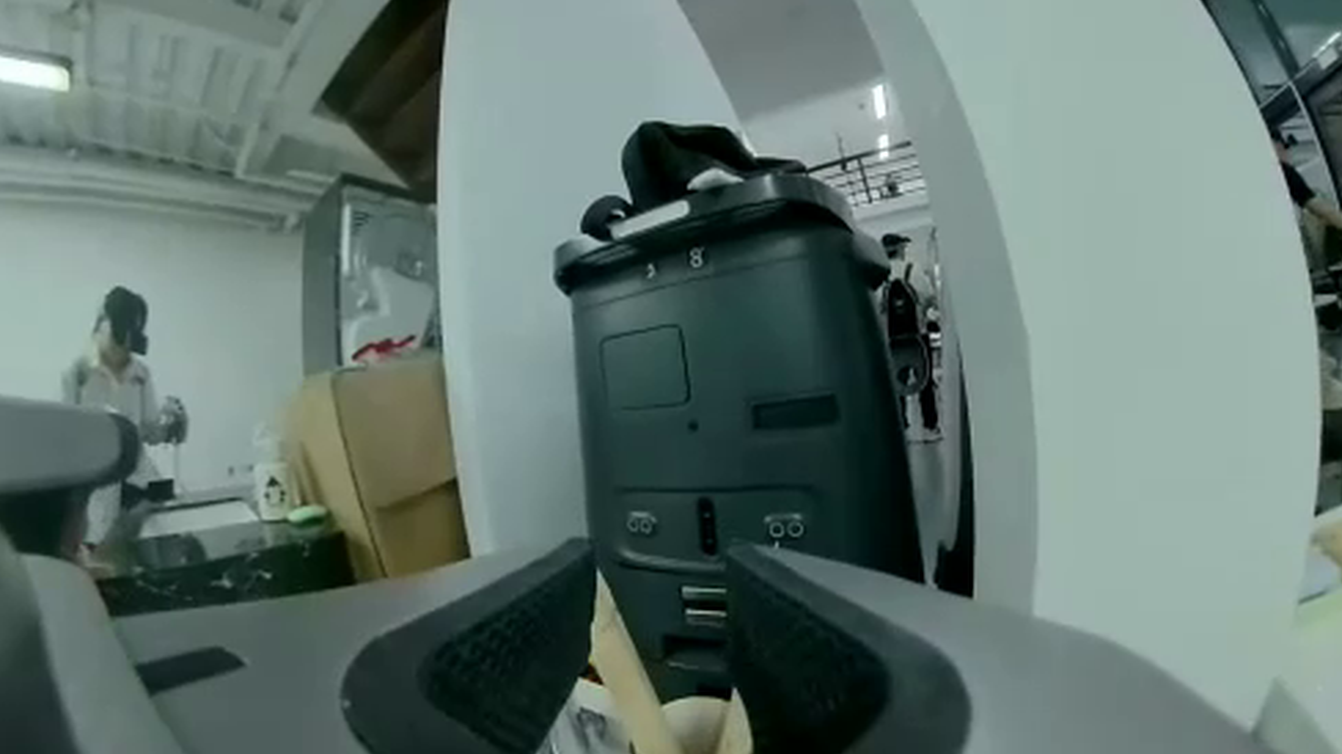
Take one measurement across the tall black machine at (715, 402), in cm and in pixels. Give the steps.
True size ≈ 51.8 cm
Opposite edges: (578, 421), (894, 379)
Apparent size = √((894 − 578)² + (421 − 379)²) = 319 px
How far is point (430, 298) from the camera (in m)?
1.55
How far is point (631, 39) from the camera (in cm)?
160.7
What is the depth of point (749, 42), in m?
4.51
